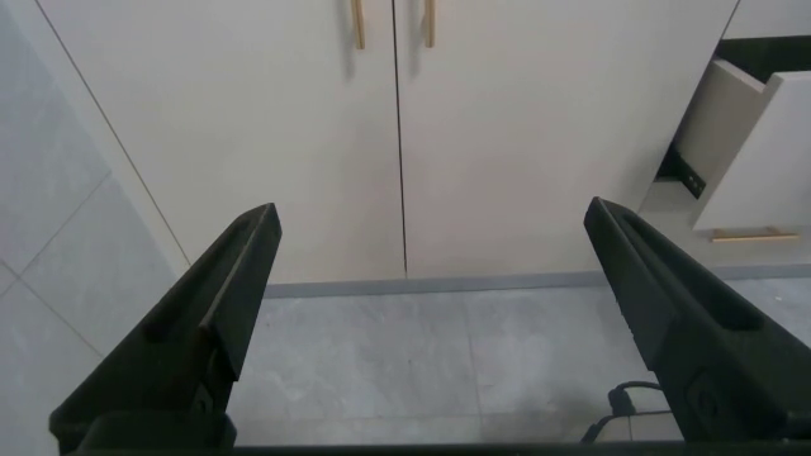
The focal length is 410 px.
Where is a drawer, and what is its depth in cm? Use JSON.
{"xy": [741, 143], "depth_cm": 51.4}
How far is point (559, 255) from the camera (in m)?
0.80
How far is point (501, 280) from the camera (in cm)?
93.4
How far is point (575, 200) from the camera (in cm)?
70.0
